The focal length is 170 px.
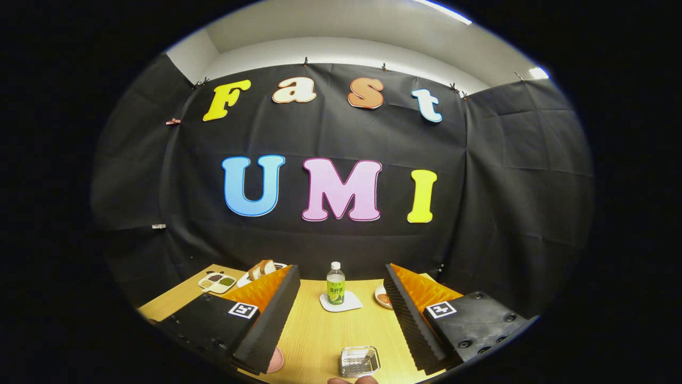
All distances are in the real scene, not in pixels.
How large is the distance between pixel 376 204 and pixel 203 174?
2.974 feet

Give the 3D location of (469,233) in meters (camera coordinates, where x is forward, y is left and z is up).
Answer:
(0.736, -0.657, -0.211)

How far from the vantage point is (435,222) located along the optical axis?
811 mm

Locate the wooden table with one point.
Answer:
(319,330)

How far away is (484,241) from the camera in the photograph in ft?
2.11

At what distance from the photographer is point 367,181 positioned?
0.76 m

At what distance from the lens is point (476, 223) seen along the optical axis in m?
0.71

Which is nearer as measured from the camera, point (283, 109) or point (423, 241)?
point (283, 109)

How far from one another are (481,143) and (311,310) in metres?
1.22

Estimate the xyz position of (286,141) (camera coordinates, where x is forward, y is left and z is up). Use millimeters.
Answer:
(720, 264, 298)

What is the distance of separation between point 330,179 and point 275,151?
290 mm

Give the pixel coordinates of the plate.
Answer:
(276, 361)

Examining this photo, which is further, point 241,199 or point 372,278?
point 372,278

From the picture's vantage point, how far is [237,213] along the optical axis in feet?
2.36

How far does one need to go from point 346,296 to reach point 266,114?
3.233ft

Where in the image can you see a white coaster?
(351, 304)

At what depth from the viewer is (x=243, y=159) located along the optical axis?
70.4cm

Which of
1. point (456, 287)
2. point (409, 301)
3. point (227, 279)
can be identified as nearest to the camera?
point (409, 301)

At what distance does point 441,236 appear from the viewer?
2.703 ft

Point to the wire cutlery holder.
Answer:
(359, 361)

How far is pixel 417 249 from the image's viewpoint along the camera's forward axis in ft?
2.67
